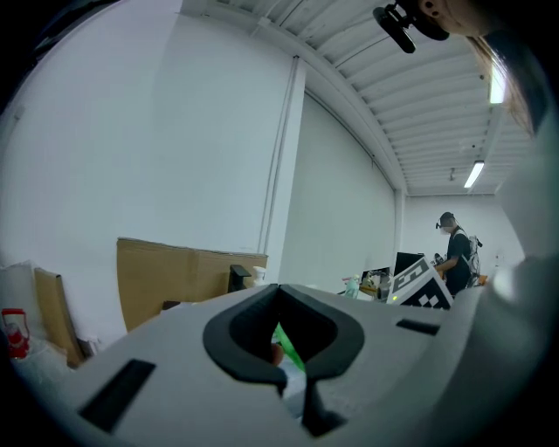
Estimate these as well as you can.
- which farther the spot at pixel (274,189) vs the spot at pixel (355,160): The spot at pixel (355,160).
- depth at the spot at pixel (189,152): 43 centimetres.
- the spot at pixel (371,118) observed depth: 140 centimetres.
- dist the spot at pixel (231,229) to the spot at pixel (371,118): 236 centimetres.
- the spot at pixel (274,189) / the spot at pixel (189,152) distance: 41 centimetres.
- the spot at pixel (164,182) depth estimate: 39 centimetres.
